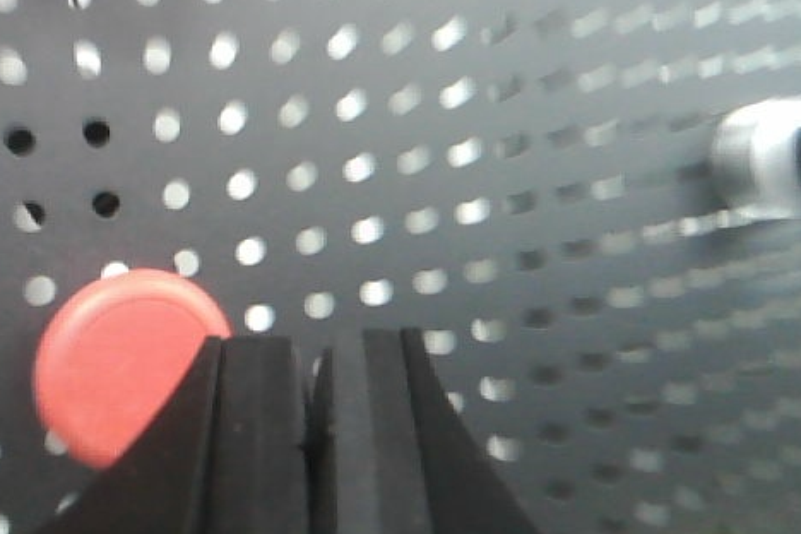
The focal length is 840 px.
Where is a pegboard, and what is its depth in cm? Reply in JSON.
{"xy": [403, 62], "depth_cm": 22.1}
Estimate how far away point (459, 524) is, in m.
0.075
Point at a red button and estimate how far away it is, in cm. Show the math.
Location: (120, 341)
Edges: (50, 427), (183, 280)
Size in pixels = √((183 − 50)² + (427 − 280)²) = 198 px
Real size ≈ 3.8 cm
Distance from the camera = focal length × real size / size in pixels = 840 × 3.8 / 198 = 16.1 cm
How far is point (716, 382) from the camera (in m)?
0.270
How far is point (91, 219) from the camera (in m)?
0.190
